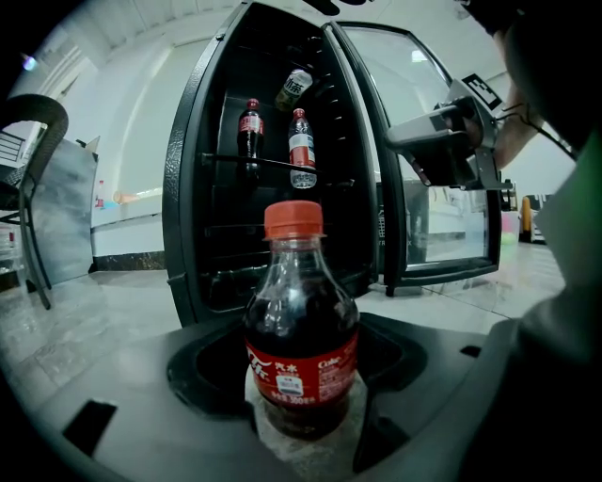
**Question:** Estimate depth: the bottle seen at (301, 340). Round it.
**Answer:** 0.08m

**Question:** Which is nearer to us in this shot, point (198, 139) or point (295, 176)?
**Answer:** Point (198, 139)

**Question:** How far away does point (347, 354) sit from the point where this was shot? Round it.
**Answer:** 0.08m

